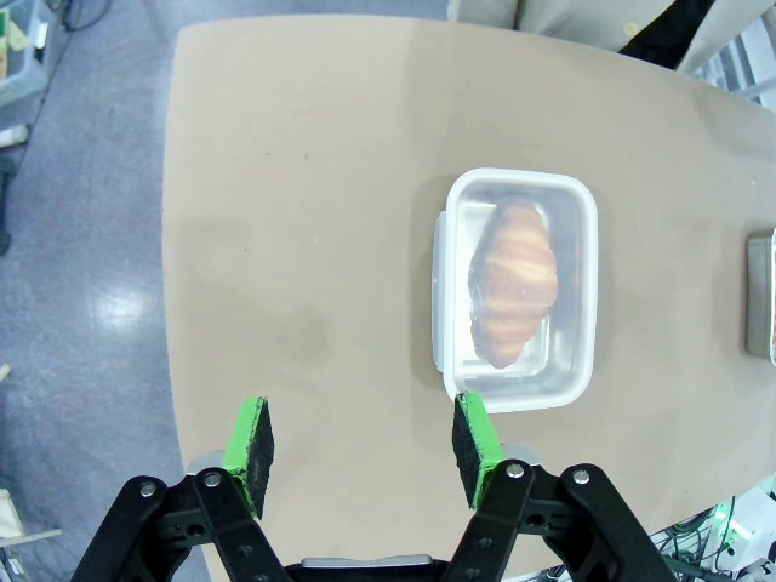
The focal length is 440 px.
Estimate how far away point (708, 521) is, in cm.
65.7
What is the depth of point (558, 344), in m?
0.393
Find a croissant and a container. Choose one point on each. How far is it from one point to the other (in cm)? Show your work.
Croissant: pixel (513, 278), depth ≈ 38.4 cm
Container: pixel (760, 245), depth ≈ 40.8 cm
Difference across the image ≈ 36.0 cm
Depth difference = 40.8 - 38.4 = 2.4 cm
Distance = √(difference across the image² + depth difference²) = √(36.0² + 2.4²) = 36.1 cm
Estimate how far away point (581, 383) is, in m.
0.364
